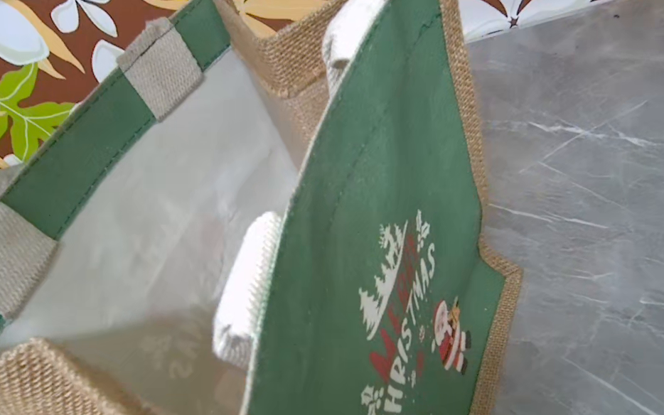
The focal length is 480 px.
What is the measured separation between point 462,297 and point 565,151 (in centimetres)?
19.4

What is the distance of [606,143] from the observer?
43.1 cm

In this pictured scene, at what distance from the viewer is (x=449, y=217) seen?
0.963 feet

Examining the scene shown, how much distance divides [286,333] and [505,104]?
437 mm

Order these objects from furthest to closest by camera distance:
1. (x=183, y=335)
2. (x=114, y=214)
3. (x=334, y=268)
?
(x=183, y=335) → (x=114, y=214) → (x=334, y=268)

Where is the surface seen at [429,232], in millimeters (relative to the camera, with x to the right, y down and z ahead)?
(56, 15, 272)

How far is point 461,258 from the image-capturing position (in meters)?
0.321

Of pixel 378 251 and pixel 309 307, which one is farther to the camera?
pixel 378 251

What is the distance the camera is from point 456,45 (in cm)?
26.2

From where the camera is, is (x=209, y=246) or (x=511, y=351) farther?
(x=511, y=351)

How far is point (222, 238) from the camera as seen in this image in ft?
1.053

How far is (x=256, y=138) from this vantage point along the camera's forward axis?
13.22 inches

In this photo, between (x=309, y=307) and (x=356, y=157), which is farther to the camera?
(x=356, y=157)

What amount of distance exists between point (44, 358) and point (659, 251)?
15.41 inches

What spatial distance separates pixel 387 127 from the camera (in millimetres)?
208

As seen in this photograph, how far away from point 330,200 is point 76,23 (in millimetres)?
583

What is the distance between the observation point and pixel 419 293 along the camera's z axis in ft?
0.853

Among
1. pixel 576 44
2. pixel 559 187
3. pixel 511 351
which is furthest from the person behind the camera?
pixel 576 44

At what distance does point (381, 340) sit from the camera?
0.207 metres

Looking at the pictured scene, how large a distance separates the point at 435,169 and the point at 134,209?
6.60 inches

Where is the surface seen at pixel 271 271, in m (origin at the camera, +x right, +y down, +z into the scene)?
(-0.016, 0.016, 0.126)

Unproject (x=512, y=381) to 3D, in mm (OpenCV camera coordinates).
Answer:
(126, 114, 319)

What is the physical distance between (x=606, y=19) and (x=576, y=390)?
408 mm
